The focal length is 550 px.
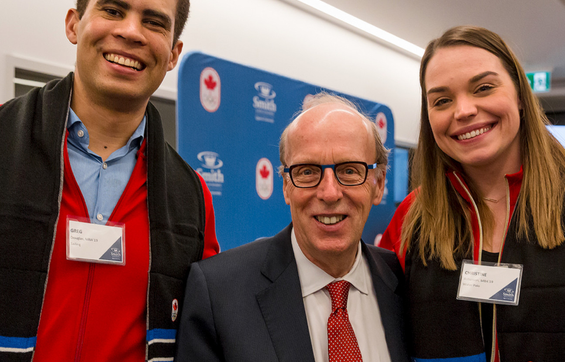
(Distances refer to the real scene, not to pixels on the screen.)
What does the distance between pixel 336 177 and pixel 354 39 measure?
590 cm

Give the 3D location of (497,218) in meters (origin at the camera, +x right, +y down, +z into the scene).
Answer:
(0.68, 0.12, 1.75)

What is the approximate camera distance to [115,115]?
5.09 ft

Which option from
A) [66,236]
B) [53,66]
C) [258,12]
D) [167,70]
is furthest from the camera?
[258,12]

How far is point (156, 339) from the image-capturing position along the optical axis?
1.46m

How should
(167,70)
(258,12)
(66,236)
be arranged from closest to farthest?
(66,236) → (167,70) → (258,12)

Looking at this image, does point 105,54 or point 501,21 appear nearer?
point 105,54

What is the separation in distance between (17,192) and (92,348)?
0.44 m

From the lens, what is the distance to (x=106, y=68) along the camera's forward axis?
149cm

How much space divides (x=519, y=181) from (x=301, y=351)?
0.86 meters

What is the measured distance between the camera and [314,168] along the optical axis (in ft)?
5.29

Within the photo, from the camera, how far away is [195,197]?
5.76 feet

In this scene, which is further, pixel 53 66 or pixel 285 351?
pixel 53 66

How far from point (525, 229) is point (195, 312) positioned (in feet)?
3.23

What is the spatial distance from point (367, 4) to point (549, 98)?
16.6 ft

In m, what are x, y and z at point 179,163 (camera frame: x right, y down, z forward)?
(-0.33, -0.05, 1.77)

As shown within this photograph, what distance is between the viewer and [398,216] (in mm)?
2140

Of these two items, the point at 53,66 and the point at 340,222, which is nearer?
the point at 340,222

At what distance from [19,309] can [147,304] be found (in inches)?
12.1

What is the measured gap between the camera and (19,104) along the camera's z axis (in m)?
1.51

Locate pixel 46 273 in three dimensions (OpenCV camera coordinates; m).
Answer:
(-0.58, 0.23, 1.36)

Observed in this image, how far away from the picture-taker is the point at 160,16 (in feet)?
5.16

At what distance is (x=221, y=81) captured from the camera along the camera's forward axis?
3.07m
